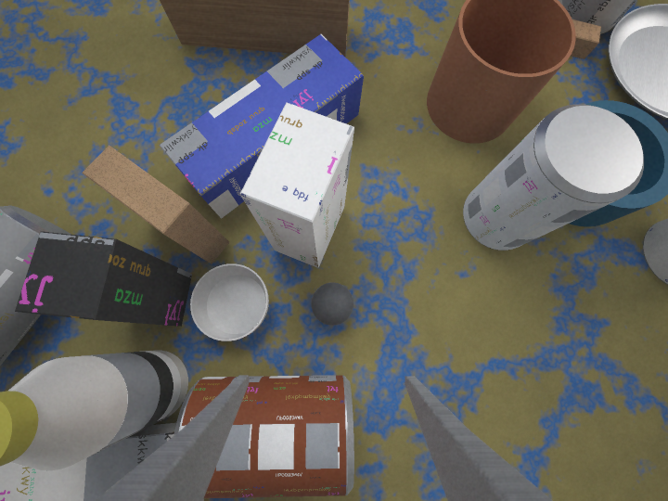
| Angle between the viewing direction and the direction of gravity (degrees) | 14 |
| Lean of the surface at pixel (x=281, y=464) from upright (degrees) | 76 |
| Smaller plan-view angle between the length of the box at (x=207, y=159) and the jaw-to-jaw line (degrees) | 41 |
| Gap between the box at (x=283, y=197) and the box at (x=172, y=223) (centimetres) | 4.1 |
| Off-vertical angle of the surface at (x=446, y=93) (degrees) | 0 |
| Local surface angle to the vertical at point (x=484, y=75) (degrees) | 0 |
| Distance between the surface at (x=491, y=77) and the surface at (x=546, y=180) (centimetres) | 10.5 |
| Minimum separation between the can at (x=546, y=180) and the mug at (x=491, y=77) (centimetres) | 4.4 |
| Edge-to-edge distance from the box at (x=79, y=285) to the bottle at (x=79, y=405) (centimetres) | 2.1 |
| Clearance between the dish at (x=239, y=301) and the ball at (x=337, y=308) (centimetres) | 3.5 |
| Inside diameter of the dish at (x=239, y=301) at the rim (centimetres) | 5.9 |
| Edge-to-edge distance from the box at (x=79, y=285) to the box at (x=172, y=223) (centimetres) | 1.7 |
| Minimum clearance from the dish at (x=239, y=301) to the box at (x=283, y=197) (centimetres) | 2.6 |
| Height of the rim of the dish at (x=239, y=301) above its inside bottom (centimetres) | 2.2 |
